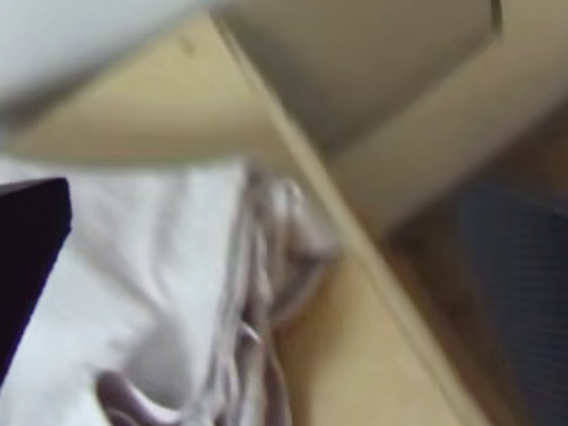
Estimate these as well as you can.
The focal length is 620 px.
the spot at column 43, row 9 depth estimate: 0.373 meters
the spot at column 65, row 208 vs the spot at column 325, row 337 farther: The spot at column 325, row 337
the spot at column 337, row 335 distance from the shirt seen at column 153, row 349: 0.082 meters
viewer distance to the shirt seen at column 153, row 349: 0.265 meters
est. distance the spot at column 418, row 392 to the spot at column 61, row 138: 0.268 meters
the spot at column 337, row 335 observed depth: 0.280 meters
